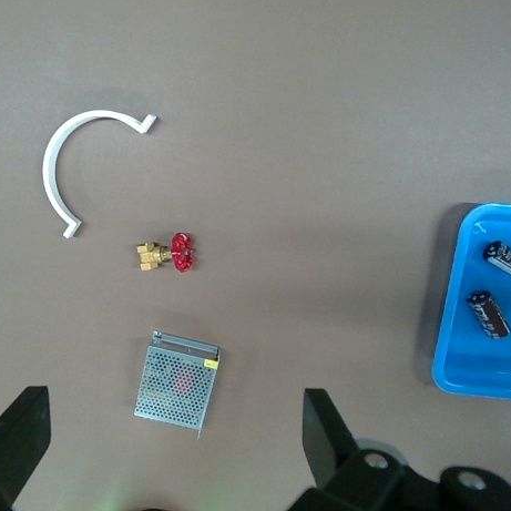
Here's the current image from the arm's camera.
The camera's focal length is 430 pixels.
Please check if the fingers are aligned to the red handwheel within 2 centimetres. Write 1 for yes and 0 for no. 0
Determine the axial distance between the fingertips and the red handwheel. Roughly is fine. approx. 39 centimetres
